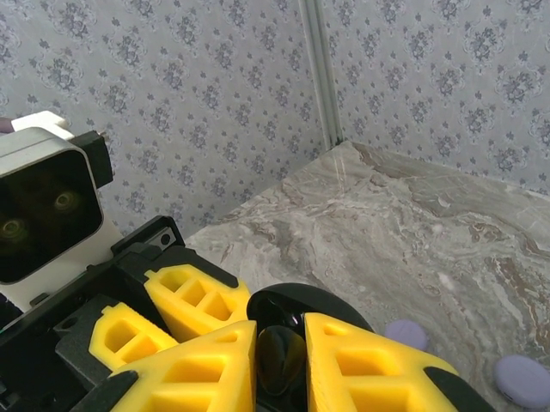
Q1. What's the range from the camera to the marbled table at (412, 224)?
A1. 56.6cm.

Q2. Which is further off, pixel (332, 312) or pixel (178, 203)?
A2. Pixel (178, 203).

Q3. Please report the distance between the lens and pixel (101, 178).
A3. 14.7cm.

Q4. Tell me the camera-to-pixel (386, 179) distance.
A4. 69.0cm.

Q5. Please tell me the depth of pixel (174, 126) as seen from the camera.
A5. 66.9cm.

